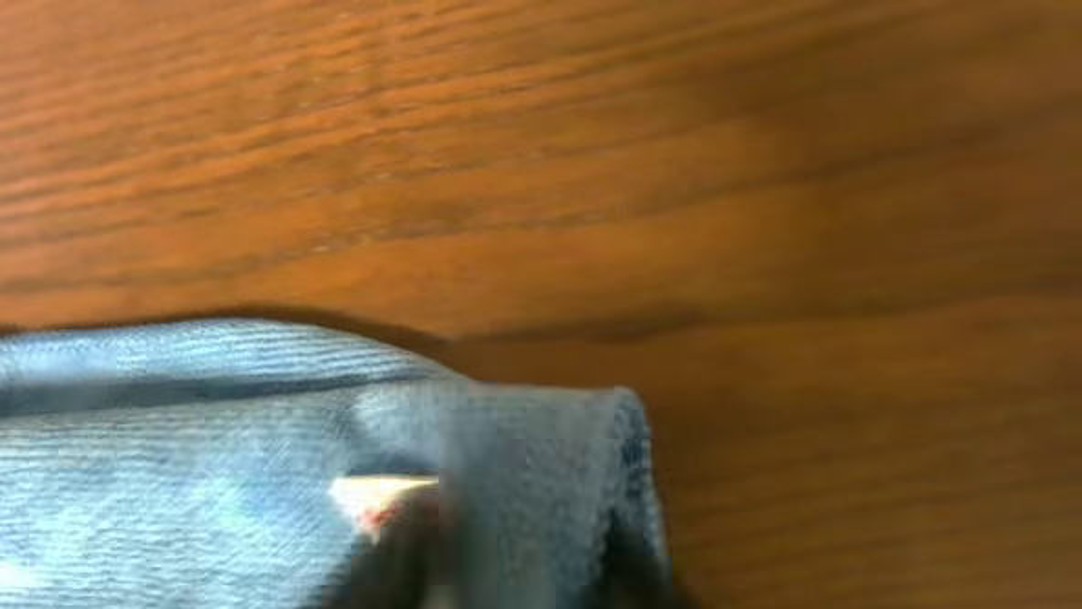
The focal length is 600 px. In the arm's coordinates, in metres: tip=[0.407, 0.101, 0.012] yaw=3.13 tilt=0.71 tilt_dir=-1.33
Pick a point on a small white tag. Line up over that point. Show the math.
Small white tag: pixel (384, 492)
Where the gripper would land: (490, 544)
Error right in the picture ≈ -0.022 m
Error up in the picture ≈ 0.008 m
Picture right, in the arm's axes = (cos(yaw), sin(yaw)) = (cos(3.13), sin(3.13)) = (-1.000, 0.012)
Picture up, in the arm's axes = (-sin(yaw), cos(yaw)) = (-0.012, -1.000)
Move = error right · picture right + error up · picture up = -0.022 · (-1.000, 0.012) + 0.008 · (-0.012, -1.000) = (0.022, -0.008) m
Target = tip + move = (0.407, 0.101) + (0.022, -0.008) = (0.429, 0.093) m
Distance to move = √(0.022² + (-0.008)²) = 0.023 m
Already lined up (within 0.02 m)? 0.023 ≥ 0.02, so no
